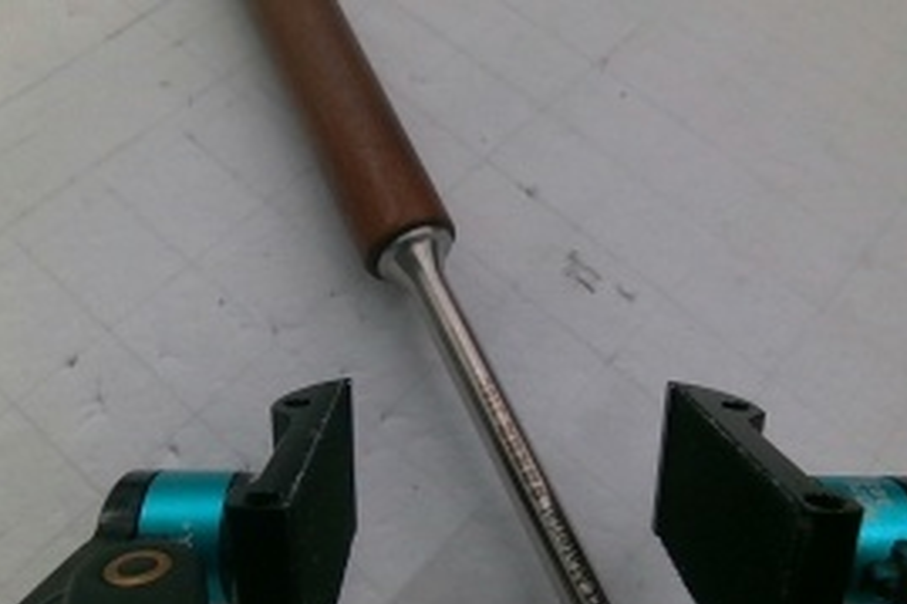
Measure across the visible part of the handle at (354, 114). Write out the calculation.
Actual size ≈ 1.5 cm
Endpoints: (311, 137), (386, 99)
Apparent size = √((386 - 311)² + (137 - 99)²) = 84 px
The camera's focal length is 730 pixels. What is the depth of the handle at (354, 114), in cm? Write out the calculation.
Depth = focal length × actual size / apparent size = 730 × 1.5 / 84 = 13.0 cm
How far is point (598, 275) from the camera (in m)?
0.14
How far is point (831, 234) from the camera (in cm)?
15.2
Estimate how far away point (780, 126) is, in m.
0.16
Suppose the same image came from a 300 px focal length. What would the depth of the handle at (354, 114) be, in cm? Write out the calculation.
Depth = focal length × actual size / apparent size = 300 × 1.5 / 84 = 5.4 cm
